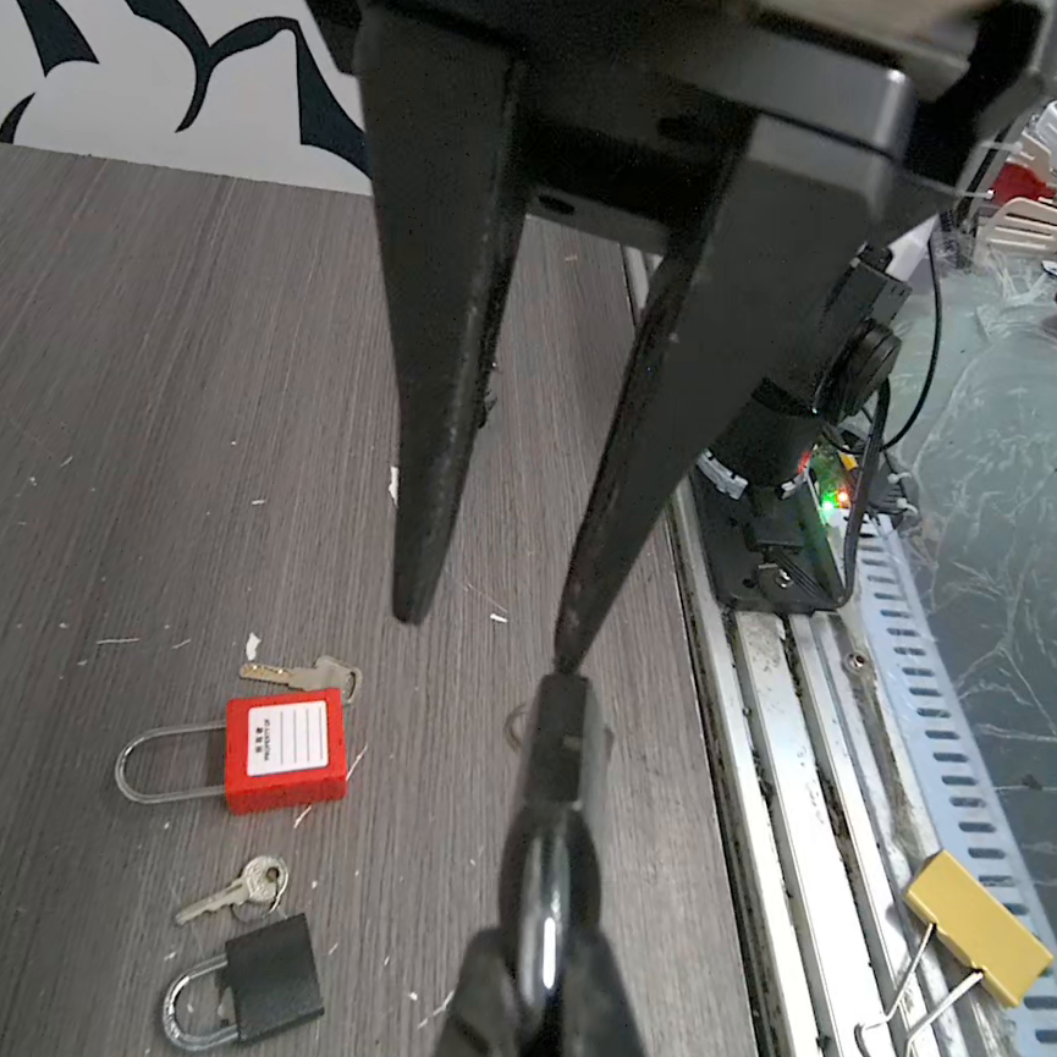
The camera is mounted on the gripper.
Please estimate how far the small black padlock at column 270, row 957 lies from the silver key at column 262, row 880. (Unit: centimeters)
roughly 3.1 centimeters

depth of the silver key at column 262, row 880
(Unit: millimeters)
roughly 311 millimeters

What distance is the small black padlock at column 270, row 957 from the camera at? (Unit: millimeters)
roughly 287 millimeters

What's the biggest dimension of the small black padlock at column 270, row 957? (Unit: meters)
roughly 0.054 meters

